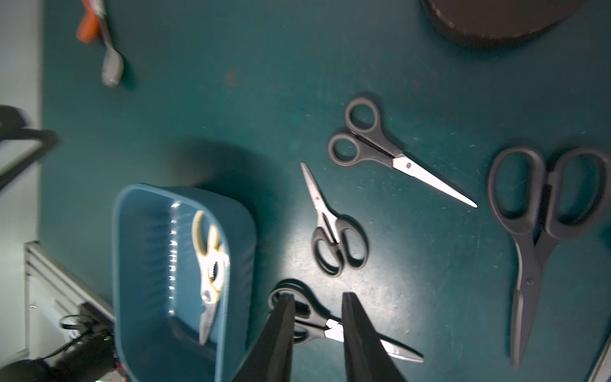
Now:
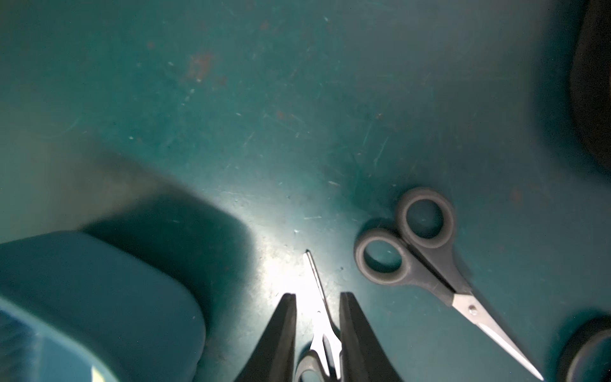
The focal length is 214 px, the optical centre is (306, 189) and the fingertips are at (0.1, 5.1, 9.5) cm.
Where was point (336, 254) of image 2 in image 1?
[319, 158]
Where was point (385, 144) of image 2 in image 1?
[330, 81]
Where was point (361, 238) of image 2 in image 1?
[329, 141]
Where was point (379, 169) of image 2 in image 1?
[331, 97]
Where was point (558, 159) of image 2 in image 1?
[437, 50]
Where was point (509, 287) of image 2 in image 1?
[432, 144]
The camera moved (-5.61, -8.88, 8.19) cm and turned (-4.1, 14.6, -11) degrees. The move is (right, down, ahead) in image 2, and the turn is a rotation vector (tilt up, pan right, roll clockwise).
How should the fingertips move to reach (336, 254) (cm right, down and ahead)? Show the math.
In image 1: (319, 158)
Lens distortion: small, but non-square pixels can throw off triangulation
Depth ≈ 14.1 cm
Right of the camera ≈ 2.0 cm
Down from the camera ≈ 4.0 cm
From the fingertips = (right, down, depth) - fingertips = (2.0, 4.0, 14.1) - (0.1, 5.1, 9.5) = (1.9, -1.1, 4.6) cm
Is that point where the fingertips would close? no
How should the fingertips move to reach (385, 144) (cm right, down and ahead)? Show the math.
In image 1: (330, 81)
Lens distortion: small
Without the rotation = (330, 81) rotated by (4.1, -14.6, 11) degrees = (298, 64)
Disparity in x = 298 - 385 = -87 px
Pixels from centre = 298 - 306 = -8 px
Depth = (focal length · move right - pixels from centre · move ahead) / disparity = (214 · (-5.61) - (-8) · 8.19) / (-87) = (-1200.54 - (-65.52)) / (-87) = -1135.02 / (-87) = 13.0 cm
Right of the camera ≈ 4.8 cm
Down from the camera ≈ -2.5 cm
From the fingertips = (right, down, depth) - fingertips = (4.8, -2.5, 13.0) - (0.1, 5.1, 9.5) = (4.7, -7.6, 3.5) cm
Is that point where the fingertips would close? no
